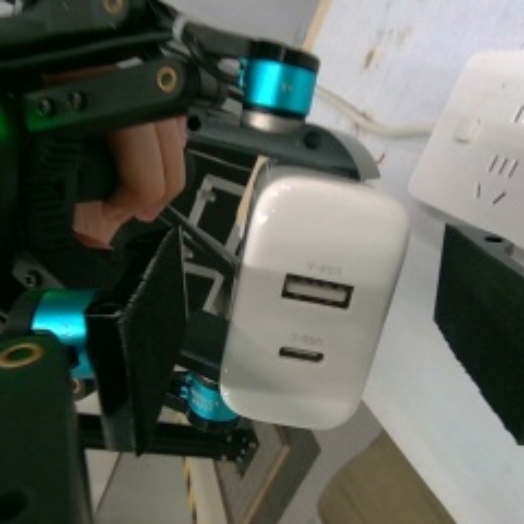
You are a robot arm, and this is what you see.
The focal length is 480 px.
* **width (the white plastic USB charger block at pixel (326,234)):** 0.027 m
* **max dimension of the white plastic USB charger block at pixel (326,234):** 0.049 m
